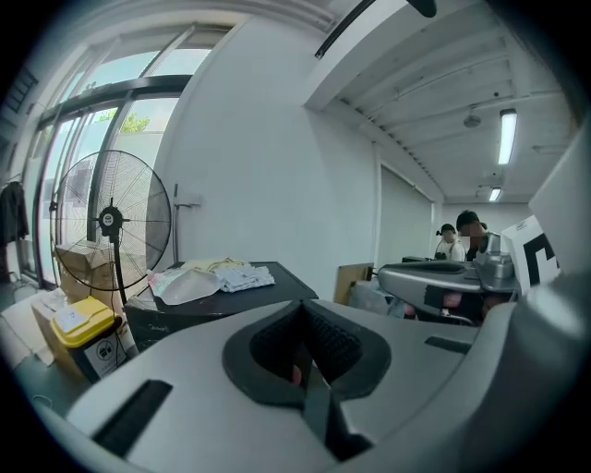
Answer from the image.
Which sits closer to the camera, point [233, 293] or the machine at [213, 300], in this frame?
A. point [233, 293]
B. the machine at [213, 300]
B.

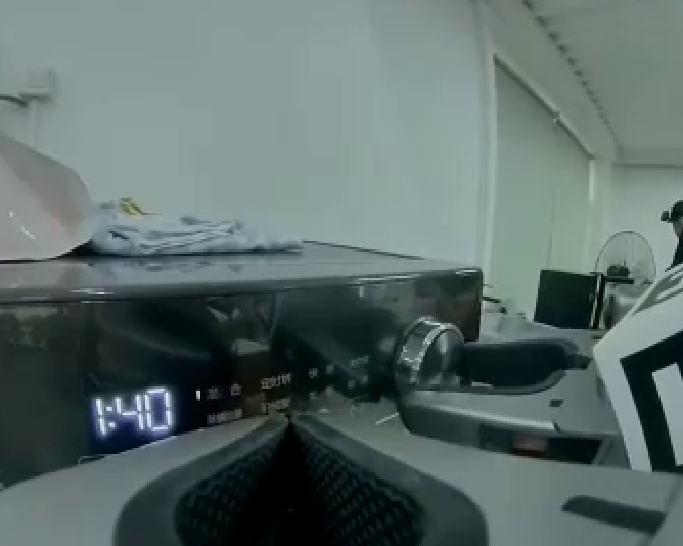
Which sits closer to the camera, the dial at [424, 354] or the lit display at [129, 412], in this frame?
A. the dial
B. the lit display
B.

